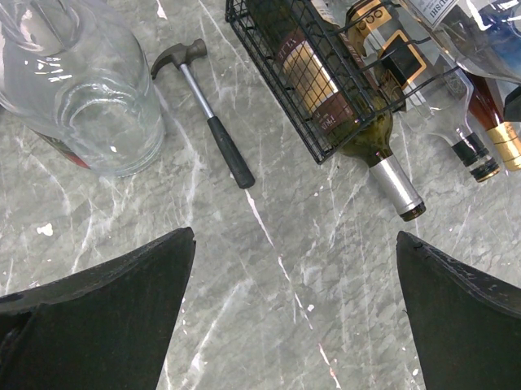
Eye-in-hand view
The lateral offset of the wine rack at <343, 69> from the gripper fingertips is 3.8 centimeters right.
Measured left/right from the fingertips, the hammer sits 13.1 centimeters left.
Relative to the gripper, the bottle at <284, 20> is on the left.
The approach depth from the fingertips to the bottle at <284, 20> is about 27.3 centimeters.
The distance between the lens and the wine rack is 33.9 centimeters.
